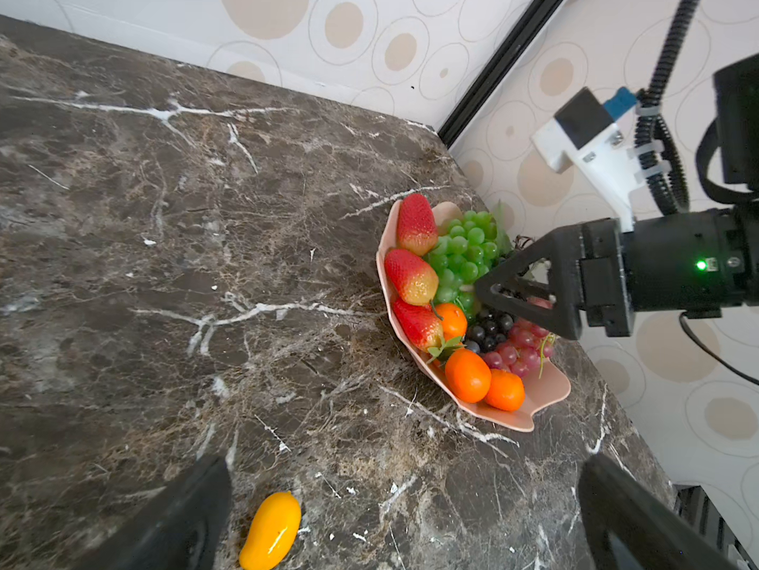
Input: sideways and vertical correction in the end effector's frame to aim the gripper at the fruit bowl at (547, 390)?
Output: 0.149 meters to the right, 0.177 meters down
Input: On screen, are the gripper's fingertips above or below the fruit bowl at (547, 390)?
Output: below
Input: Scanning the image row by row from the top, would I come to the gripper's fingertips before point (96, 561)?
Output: yes
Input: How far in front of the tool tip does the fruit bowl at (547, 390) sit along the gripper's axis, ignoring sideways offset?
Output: 0.212 meters
